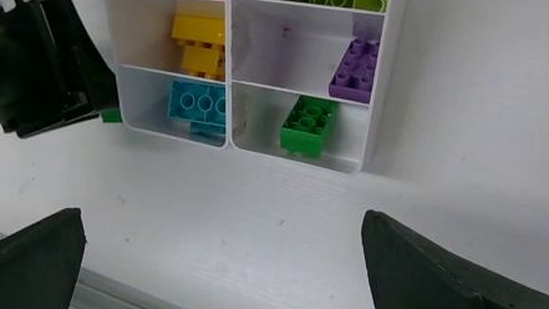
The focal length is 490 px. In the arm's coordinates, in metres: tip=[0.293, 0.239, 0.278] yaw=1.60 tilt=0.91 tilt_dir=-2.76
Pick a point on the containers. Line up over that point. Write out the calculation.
Containers: pixel (229, 13)
Where the gripper would land: (370, 173)
Offset right in the picture: about -0.066 m
Offset up in the picture: about 0.104 m
Picture right, in the arm's axes = (cos(yaw), sin(yaw)) = (cos(1.60), sin(1.60)) = (-0.029, 1.000)
Picture up, in the arm's axes = (-sin(yaw), cos(yaw)) = (-1.000, -0.029)
Move = offset right * picture right + offset up * picture up = -0.066 * (-0.029, 1.000) + 0.104 * (-1.000, -0.029) = (-0.102, -0.069) m
Goal = tip + move = (0.293, 0.239) + (-0.102, -0.069) = (0.191, 0.170) m
Distance to move = sqrt((-0.102)^2 + (-0.069)^2) = 0.123 m
Already lined up (within 0.02 m)? 0.123 >= 0.02, so no
